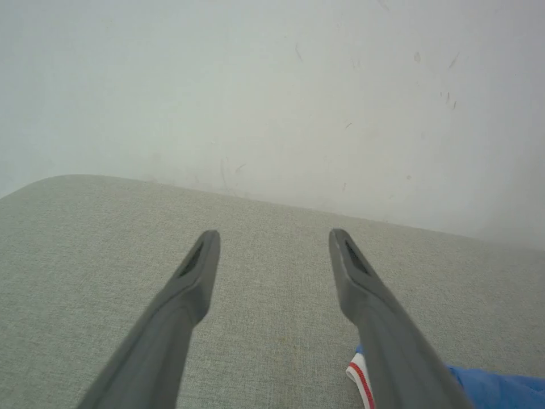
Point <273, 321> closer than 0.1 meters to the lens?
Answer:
no
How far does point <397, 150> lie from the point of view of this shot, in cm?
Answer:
54.7 centimeters.
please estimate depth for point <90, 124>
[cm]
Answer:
Around 60.1 centimeters.
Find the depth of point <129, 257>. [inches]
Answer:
The depth is 12.0 inches.
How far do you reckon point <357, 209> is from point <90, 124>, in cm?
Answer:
Somewhere around 60.2 centimeters.
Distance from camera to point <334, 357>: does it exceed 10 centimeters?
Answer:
yes
